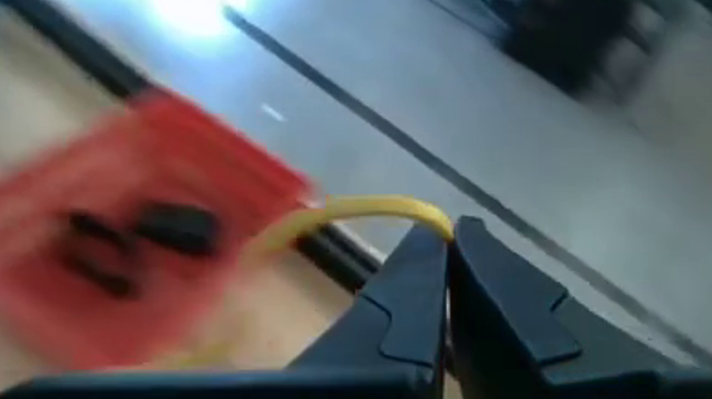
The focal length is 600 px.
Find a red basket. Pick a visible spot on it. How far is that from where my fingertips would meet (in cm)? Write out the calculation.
Where the fingertips would meet: pixel (453, 244), depth ~ 10.9 cm
Red basket: pixel (158, 152), depth ~ 36.4 cm
Ahead = object depth - fingertip depth = 36.4 - 10.9 = 25.5 cm
Right of the fingertips ~ -15.6 cm
Down from the fingertips ~ -1.3 cm
Straight-line distance = sqrt(ahead**2 + right**2 + down**2) = sqrt(25.5**2 + (-15.6)**2 + (-1.3)**2) = 29.9 cm
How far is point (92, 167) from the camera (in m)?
0.321
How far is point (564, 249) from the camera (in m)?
1.905
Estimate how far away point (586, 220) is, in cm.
207.9
